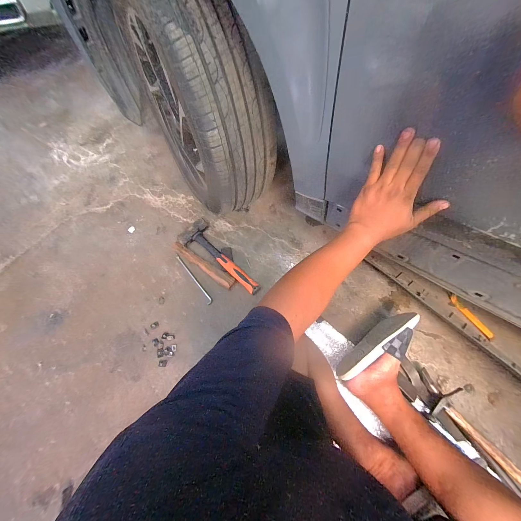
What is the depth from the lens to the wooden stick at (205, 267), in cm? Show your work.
Opposite edges: (173, 244), (233, 285)
Actual size parallel to the image plane ~ 27.2 cm
Size in the image = sqrt((233 - 173)**2 + (285 - 244)**2) = 73 px
Focal length ~ 220 px
Depth = focal length * actual size / size in the image = 220 * 27.2 / 73 = 82.0 cm
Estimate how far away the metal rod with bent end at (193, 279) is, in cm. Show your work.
Opposite edges: (178, 254), (211, 303)
Actual size parallel to the image plane ~ 22.1 cm
Size in the image = sqrt((211 - 178)**2 + (303 - 254)**2) = 59 px
Depth = focal length * actual size / size in the image = 220 * 22.1 / 59 = 82.4 cm
